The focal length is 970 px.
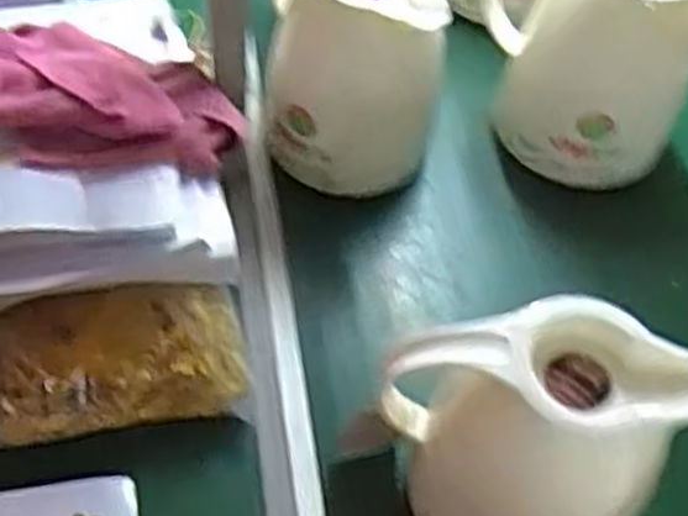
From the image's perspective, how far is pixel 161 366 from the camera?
2.129ft

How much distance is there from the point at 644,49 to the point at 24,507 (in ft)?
1.811

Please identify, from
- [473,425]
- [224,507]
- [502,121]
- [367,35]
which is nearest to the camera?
[473,425]

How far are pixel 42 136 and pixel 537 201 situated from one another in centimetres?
42.3

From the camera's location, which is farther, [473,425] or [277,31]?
[277,31]

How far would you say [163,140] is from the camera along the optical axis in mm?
631

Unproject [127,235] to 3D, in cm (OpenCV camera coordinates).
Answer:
(-14.0, -1.5, 61.9)

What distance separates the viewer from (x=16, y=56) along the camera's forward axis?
25.59 inches

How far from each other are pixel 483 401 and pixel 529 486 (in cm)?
5.4

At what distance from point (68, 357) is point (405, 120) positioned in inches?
11.36

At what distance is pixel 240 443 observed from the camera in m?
0.710

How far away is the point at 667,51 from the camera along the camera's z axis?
2.420 ft

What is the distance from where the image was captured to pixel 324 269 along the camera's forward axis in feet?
2.712

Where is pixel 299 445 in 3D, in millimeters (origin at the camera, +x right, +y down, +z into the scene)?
(-32, 132, 688)

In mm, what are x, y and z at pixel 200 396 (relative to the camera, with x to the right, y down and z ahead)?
(-98, 95, 662)

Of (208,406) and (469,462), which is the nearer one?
(469,462)

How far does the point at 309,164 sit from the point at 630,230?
28.4 cm

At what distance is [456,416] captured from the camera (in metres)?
0.596

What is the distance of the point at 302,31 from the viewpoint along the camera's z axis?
697 millimetres

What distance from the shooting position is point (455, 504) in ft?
2.034

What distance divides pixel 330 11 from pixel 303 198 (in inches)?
7.20

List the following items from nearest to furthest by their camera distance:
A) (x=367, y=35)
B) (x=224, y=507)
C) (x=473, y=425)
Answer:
(x=473, y=425), (x=367, y=35), (x=224, y=507)

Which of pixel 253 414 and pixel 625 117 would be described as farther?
pixel 625 117
